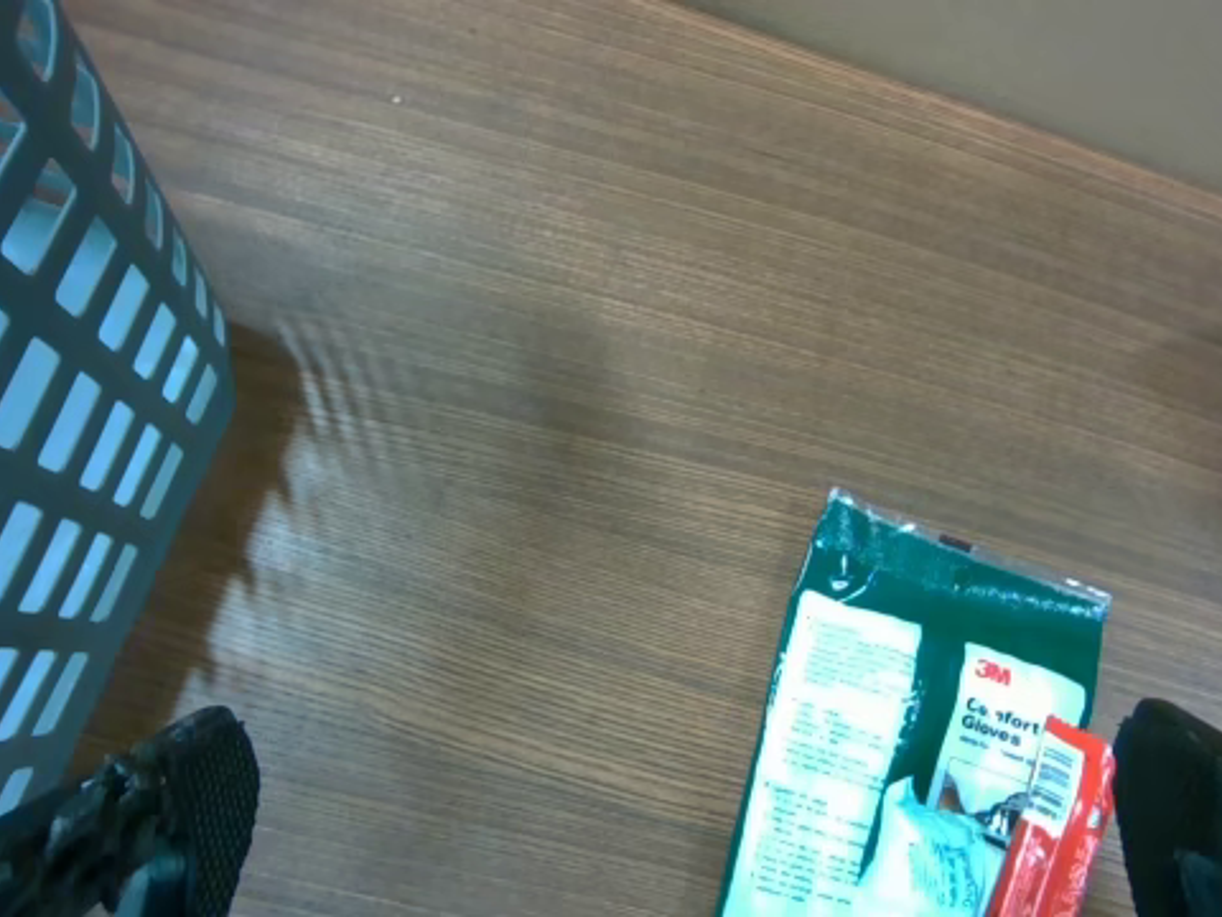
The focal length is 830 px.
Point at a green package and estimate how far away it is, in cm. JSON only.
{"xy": [943, 640], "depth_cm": 34.2}
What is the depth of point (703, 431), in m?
0.370
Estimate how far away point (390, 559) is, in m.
0.334
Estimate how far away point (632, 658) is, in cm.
33.6
